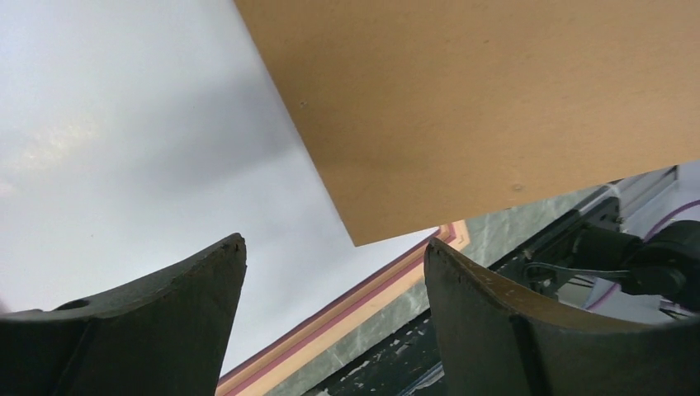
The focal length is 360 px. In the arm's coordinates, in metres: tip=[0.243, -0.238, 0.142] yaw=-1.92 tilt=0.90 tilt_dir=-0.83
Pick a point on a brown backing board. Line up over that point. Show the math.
Brown backing board: at (541, 90)
Going straight down, the gripper lands at: (251, 204)
Offset right in the image ≈ 0.114 m
Offset up in the image ≈ 0.071 m
Image right, in the arm's axes = (cos(yaw), sin(yaw)) = (cos(-1.92), sin(-1.92)) = (-0.342, -0.940)
Image up, in the arm's axes = (-sin(yaw), cos(yaw)) = (0.940, -0.342)
Move = offset right * image right + offset up * image up = 0.114 * (-0.342, -0.940) + 0.071 * (0.940, -0.342) = (0.028, -0.131) m
New position = tip + move = (0.243, -0.238) + (0.028, -0.131) = (0.271, -0.369) m
Length of the move = sqrt(0.028^2 + (-0.131)^2) = 0.134 m
Lined up before the move (within 0.02 m)? 0.134 >= 0.02, so no
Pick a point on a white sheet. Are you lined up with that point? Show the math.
White sheet: at (156, 162)
Going straight down, the gripper lands at: (251, 204)
Offset right in the image ≈ -0.060 m
Offset up in the image ≈ 0.031 m
Image right, in the arm's axes = (cos(yaw), sin(yaw)) = (cos(-1.92), sin(-1.92)) = (-0.342, -0.940)
Image up, in the arm's axes = (-sin(yaw), cos(yaw)) = (0.940, -0.342)
Move = offset right * image right + offset up * image up = -0.060 * (-0.342, -0.940) + 0.031 * (0.940, -0.342) = (0.050, 0.046) m
New position = tip + move = (0.243, -0.238) + (0.050, 0.046) = (0.293, -0.192) m
Length of the move = sqrt(0.050^2 + 0.046^2) = 0.068 m
Lined up (within 0.02 m)? 0.068 >= 0.02, so no
